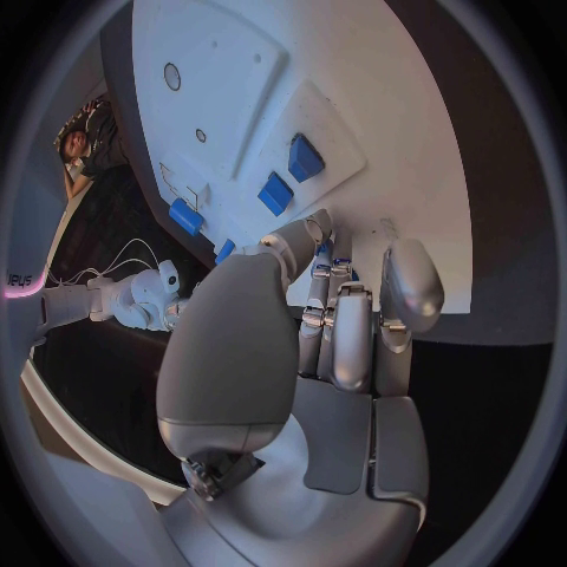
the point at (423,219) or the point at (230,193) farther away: the point at (230,193)
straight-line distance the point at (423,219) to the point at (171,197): 38.8 centimeters
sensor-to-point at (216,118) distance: 9.2 centimeters
